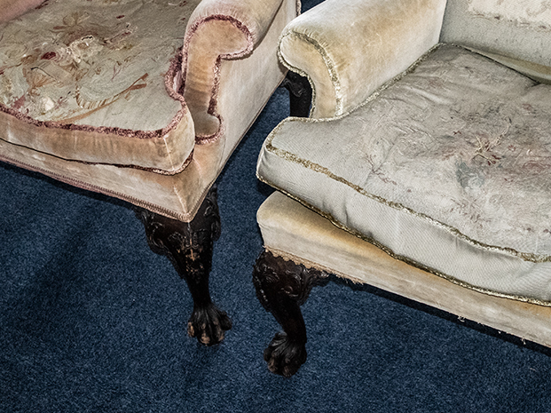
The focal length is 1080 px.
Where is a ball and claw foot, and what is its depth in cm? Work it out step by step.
Location: (191, 262)
Opposite edges: (180, 221), (215, 344)
Span in pixels = √((215 − 180)² + (344 − 221)²) = 128 px
Physical span ≈ 21.6 cm
Distance = focal length × physical span ÷ span in pixels = 1080 × 21.6 ÷ 128 = 182.2 cm
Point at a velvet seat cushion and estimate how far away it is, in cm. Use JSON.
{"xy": [505, 188], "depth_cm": 157.8}
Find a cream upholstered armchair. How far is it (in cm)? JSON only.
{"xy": [128, 4], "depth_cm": 208.9}
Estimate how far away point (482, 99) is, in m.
1.785
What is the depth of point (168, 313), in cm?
198.8
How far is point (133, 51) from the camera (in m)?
1.913
